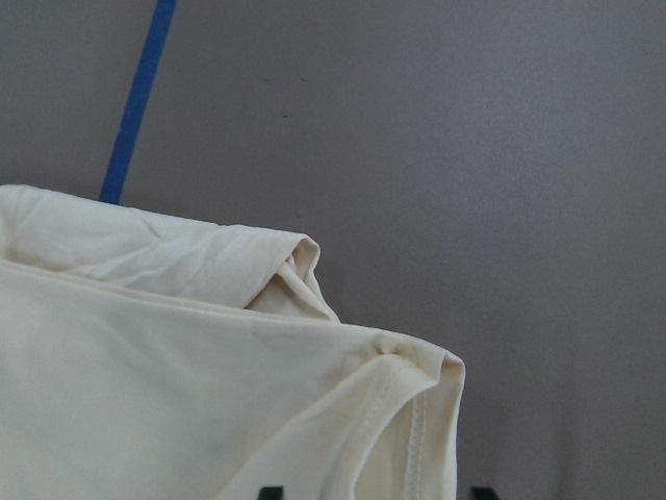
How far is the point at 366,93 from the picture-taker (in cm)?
23.8

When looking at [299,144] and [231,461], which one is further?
[299,144]

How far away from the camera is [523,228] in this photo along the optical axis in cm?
22.5

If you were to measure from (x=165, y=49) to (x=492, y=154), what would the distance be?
0.17 m

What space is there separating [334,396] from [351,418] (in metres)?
0.01

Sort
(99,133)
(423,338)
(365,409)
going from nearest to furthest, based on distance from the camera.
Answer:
(365,409), (423,338), (99,133)

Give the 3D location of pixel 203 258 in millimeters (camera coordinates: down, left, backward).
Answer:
(4, 55, -203)

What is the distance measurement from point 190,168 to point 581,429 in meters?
0.21

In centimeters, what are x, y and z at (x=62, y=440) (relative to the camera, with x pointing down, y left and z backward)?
(7.7, 10.8, -19.2)

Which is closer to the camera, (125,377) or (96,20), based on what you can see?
(125,377)

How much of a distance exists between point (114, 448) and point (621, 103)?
278 mm

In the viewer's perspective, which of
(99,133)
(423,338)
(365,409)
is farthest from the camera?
(99,133)

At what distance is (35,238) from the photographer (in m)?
0.20

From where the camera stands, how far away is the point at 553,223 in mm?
225

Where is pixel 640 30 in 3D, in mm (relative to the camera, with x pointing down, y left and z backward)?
(-110, -155, -242)

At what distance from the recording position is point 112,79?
0.24 m

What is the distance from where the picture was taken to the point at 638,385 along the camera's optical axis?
21.0 cm

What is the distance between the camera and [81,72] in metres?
0.24

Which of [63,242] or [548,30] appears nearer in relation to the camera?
[63,242]

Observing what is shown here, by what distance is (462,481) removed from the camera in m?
0.20

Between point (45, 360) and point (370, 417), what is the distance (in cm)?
13.3

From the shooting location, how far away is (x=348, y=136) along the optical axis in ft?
0.77

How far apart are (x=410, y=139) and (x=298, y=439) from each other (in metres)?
0.14
